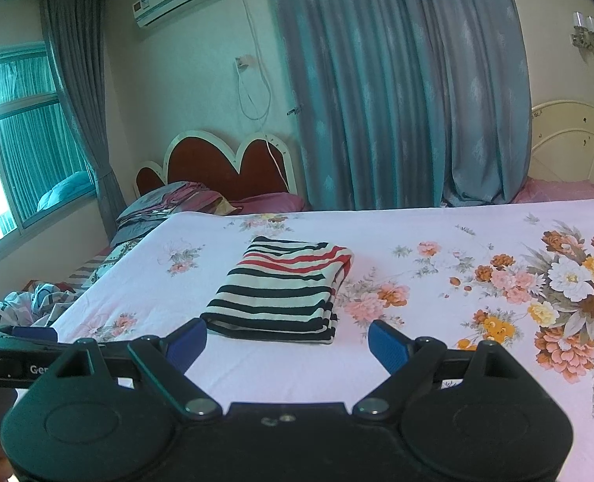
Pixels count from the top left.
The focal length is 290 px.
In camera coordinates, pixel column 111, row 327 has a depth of 51.3 cm.
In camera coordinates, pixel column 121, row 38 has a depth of 173.4 cm.
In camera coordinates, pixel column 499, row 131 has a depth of 125.8 cm.
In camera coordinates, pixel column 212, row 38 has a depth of 161.9 cm.
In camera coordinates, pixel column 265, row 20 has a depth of 148.2 cm.
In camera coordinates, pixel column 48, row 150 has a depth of 161.1 cm.
